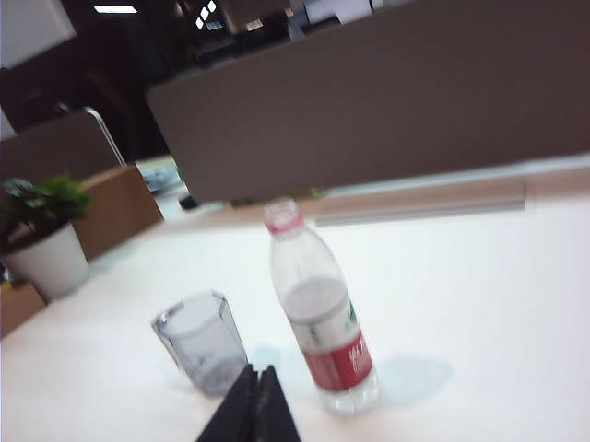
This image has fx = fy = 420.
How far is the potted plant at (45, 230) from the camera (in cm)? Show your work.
Physical span ≈ 26.0 cm
Edges: (45, 180), (45, 296)
Span in pixels = 296 - 180 = 116 px
Depth = focal length * physical span / span in pixels = 420 * 26.0 / 116 = 94.1 cm
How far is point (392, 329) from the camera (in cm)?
50.8
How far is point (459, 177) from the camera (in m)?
0.826
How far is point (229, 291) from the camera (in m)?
0.722
